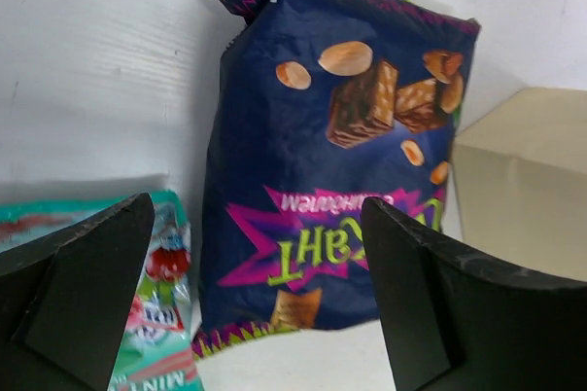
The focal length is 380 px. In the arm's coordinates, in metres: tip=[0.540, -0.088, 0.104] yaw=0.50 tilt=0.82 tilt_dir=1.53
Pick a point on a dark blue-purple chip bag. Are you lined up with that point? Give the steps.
Dark blue-purple chip bag: pixel (334, 158)
Spot straight below the gripper: (192, 164)
Gap right in the image ≈ 0.055 m
Gap up in the image ≈ 0.010 m
Image right, in the arm's axes = (cos(yaw), sin(yaw)) = (cos(0.50), sin(0.50)) = (0.878, 0.479)
Image up, in the arm's axes = (-sin(yaw), cos(yaw)) = (-0.479, 0.878)
Move = gap right × image right + gap up × image up = 0.055 × (0.878, 0.479) + 0.010 × (-0.479, 0.878) = (0.043, 0.035) m
New position = tip + move = (0.540, -0.088) + (0.043, 0.035) = (0.583, -0.053) m
Distance to move = √(0.043² + 0.035²) = 0.055 m
Lined up (within 0.02 m)? 0.055 ≥ 0.02, so no
